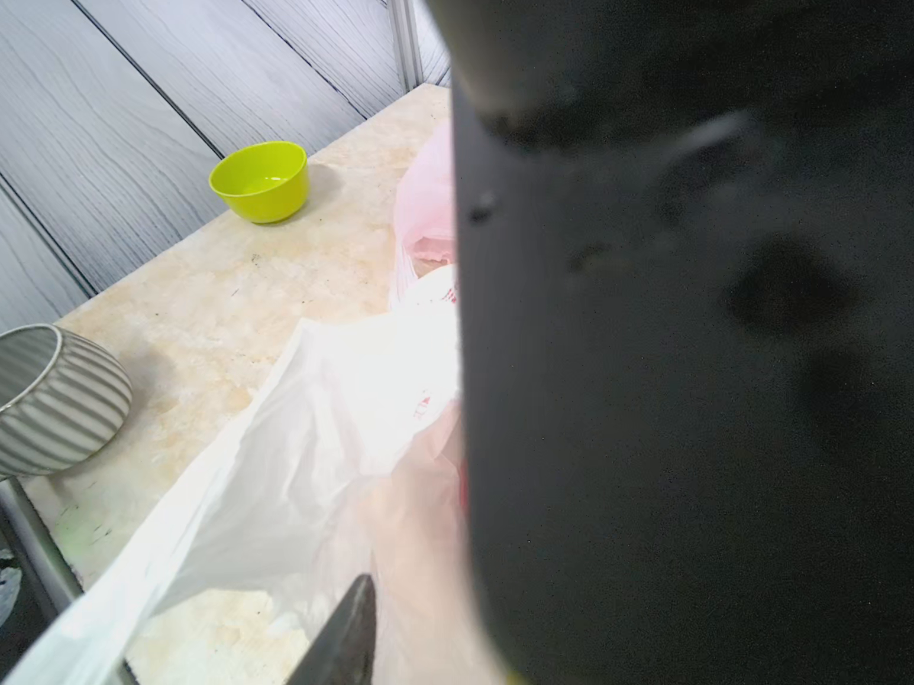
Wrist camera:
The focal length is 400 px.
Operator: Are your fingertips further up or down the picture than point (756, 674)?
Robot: up
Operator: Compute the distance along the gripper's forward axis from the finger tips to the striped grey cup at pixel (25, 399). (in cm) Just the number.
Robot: 15.2
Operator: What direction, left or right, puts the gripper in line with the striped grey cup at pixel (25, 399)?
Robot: left
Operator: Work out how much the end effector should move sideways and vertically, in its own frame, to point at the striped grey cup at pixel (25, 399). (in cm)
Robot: 28.5 to the left; 5.2 down
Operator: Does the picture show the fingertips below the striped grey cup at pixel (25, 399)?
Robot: yes
